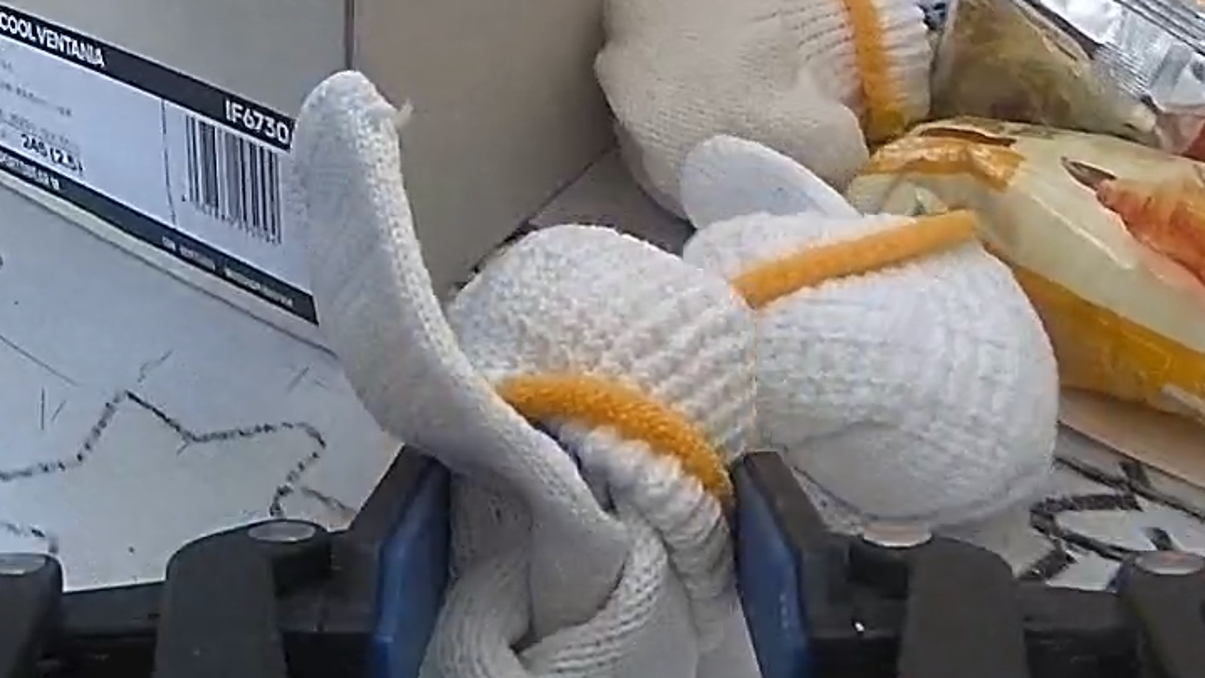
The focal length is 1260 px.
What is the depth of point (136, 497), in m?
0.201
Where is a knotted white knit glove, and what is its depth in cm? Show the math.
Pixel: (806, 61)
Opposite edges: (607, 100), (929, 48)
Apparent size = √((929 - 607)² + (100 - 48)²) = 326 px
True size ≈ 7.4 cm
Depth = focal length × true size / apparent size = 1260 × 7.4 / 326 = 28.6 cm
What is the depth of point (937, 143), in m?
0.237
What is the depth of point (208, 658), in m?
0.075
